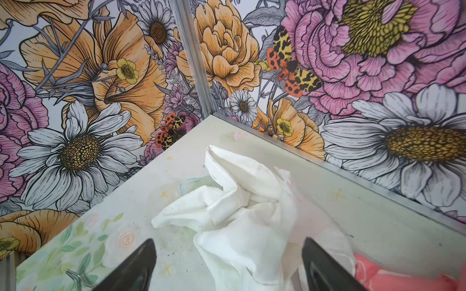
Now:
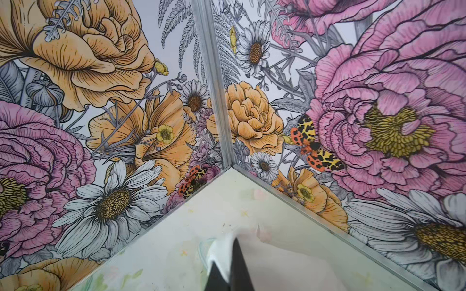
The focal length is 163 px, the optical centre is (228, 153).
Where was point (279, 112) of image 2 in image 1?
[254, 30]
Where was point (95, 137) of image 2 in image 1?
[34, 68]
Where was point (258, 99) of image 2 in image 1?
[229, 18]
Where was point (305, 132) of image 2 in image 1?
[281, 50]
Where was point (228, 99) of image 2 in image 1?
[198, 27]
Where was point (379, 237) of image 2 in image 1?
[353, 156]
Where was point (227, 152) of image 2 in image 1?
[205, 99]
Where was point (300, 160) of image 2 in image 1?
[278, 89]
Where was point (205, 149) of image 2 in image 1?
[180, 94]
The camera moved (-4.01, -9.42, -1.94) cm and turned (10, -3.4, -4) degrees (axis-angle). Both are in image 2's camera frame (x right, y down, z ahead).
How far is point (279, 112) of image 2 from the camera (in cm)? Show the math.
In image 1: (254, 30)
Lens distortion: small, but non-square pixels can throw off triangulation
Depth: about 46.0 cm
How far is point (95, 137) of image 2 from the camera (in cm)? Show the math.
In image 1: (34, 68)
Lens distortion: small, but non-square pixels can throw off triangulation
Depth: about 41.7 cm
